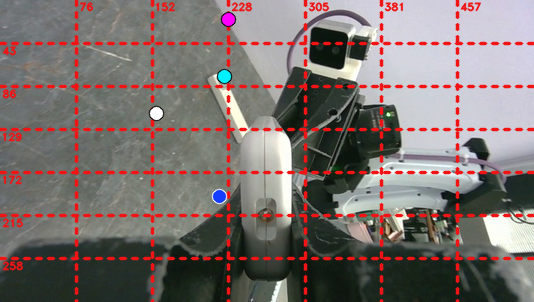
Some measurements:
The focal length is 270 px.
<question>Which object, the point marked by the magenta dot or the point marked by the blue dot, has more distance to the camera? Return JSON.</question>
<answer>{"answer": "point marked by the magenta dot"}</answer>
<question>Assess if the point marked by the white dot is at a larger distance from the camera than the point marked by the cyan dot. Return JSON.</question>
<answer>{"answer": false}</answer>
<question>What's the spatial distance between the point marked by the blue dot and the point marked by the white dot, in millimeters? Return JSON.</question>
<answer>{"answer_mm": 178}</answer>
